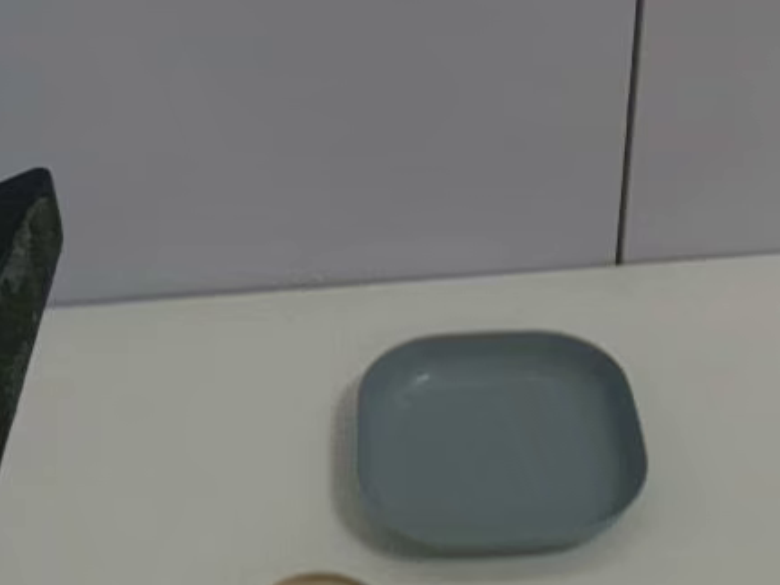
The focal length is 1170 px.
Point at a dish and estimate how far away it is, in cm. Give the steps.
Position in the image: (497, 439)
Edge pixels: (349, 452), (641, 436)
Apparent size = sqrt((641 - 349)**2 + (452 - 436)**2) = 292 px
True size ~ 13.7 cm
Distance = focal length * true size / apparent size = 1170 * 13.7 / 292 = 54.9 cm
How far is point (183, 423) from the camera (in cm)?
59.6
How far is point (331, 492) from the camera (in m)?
0.550
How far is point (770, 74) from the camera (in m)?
0.596
